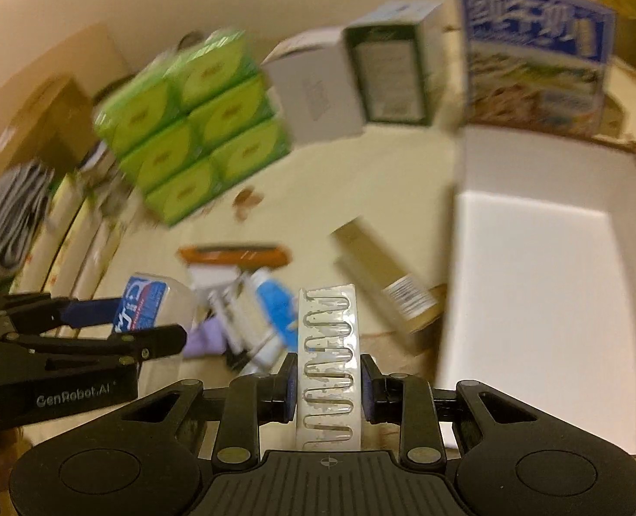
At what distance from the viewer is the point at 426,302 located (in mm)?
266

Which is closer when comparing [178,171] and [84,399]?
[84,399]

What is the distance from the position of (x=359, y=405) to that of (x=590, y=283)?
1.131 ft

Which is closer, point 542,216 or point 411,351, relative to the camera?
point 411,351

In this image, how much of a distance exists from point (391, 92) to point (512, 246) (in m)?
0.339

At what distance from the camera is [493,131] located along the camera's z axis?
1.056ft

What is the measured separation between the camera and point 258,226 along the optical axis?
47.9 centimetres

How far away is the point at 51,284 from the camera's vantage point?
0.425 meters

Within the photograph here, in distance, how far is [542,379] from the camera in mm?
241

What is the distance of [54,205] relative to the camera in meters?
0.442

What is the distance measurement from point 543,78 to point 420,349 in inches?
16.35

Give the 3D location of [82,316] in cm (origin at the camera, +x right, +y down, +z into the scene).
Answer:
(-15.9, 3.5, 17.4)

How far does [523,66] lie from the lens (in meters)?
0.327

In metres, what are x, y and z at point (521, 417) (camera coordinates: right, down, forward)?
(0.052, 0.040, 0.064)

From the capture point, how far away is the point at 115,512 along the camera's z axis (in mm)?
33

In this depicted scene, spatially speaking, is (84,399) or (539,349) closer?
(84,399)

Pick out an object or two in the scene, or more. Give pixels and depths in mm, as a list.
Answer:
- white blister tray [329,365]: 120 mm
- open white box [546,287]: 295 mm

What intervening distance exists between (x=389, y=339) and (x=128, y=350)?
0.822 feet
